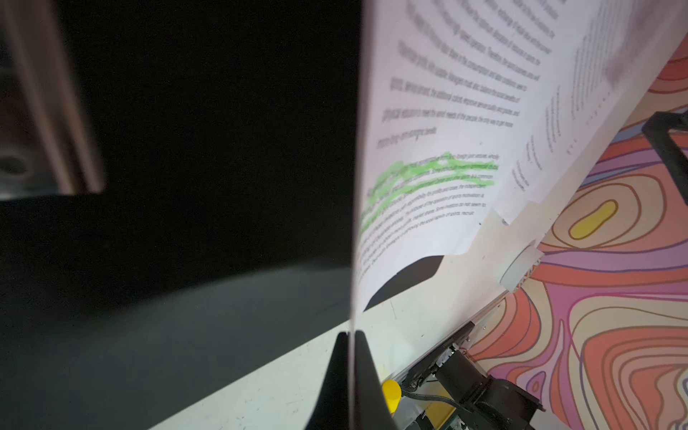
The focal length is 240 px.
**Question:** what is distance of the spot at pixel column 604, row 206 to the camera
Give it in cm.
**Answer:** Its depth is about 47.7 cm.

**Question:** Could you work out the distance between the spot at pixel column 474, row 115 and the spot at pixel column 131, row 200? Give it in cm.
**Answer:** 14.0 cm

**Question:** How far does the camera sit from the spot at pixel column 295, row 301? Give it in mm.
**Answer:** 120 mm, roughly.

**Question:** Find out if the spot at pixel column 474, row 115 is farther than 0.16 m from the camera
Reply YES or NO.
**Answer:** NO

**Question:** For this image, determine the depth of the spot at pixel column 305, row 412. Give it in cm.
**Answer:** Close to 20.8 cm.

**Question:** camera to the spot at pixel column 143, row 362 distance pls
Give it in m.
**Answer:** I'd estimate 0.086 m.

